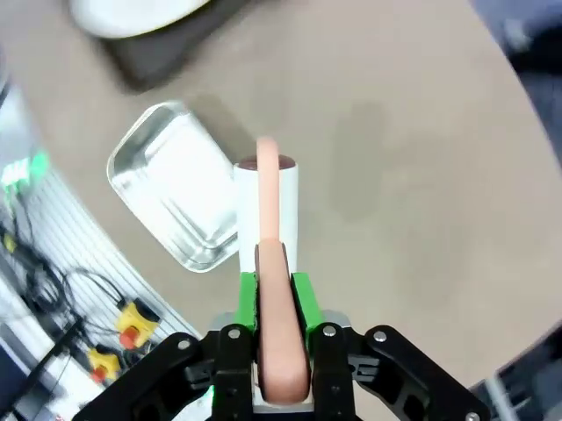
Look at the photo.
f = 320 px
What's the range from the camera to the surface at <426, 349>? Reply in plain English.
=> It's roughly 438mm from the lens.
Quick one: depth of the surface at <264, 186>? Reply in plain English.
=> About 180mm.
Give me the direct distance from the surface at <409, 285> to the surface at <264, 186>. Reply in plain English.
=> roughly 311mm
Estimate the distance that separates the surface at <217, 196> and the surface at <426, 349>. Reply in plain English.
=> Around 392mm, point to point.
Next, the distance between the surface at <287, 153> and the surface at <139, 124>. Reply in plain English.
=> 176mm
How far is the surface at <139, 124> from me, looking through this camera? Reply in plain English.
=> 322mm.
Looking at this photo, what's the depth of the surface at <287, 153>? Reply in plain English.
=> That's 369mm.
